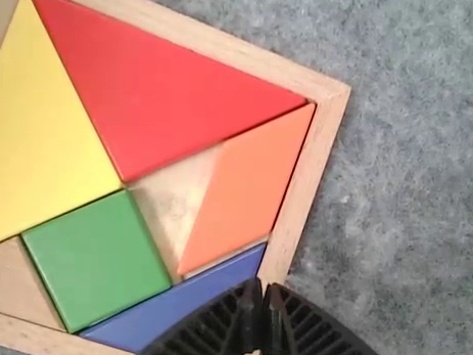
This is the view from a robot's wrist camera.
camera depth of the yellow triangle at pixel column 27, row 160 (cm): 14.6
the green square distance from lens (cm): 15.0
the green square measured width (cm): 3.5
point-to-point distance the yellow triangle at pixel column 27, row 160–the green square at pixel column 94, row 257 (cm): 3.7
